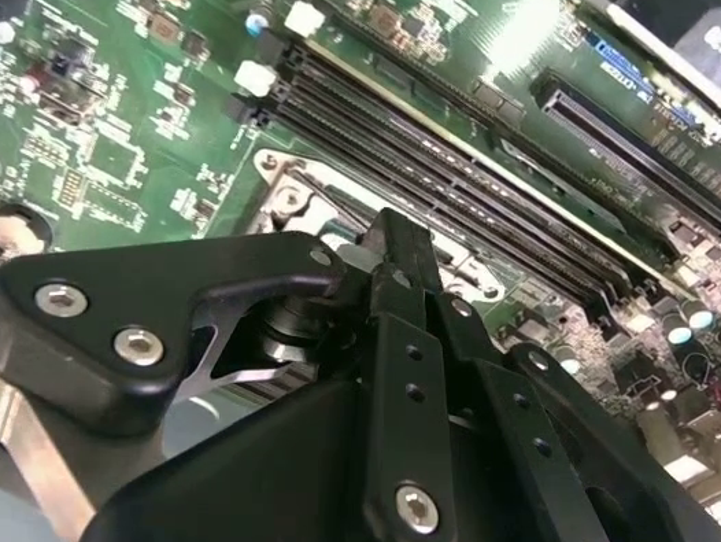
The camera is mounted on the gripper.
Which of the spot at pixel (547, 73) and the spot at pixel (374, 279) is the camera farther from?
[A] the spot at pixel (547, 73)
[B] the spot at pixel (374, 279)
[A]
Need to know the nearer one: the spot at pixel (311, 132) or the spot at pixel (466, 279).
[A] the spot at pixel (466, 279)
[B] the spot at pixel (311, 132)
[B]
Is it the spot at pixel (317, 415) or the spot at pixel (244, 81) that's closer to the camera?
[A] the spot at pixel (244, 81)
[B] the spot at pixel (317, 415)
[B]
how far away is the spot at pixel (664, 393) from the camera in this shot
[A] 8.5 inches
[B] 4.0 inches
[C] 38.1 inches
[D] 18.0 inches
[A]
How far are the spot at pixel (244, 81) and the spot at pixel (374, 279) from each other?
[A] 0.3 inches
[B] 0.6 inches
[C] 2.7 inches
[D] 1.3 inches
[C]
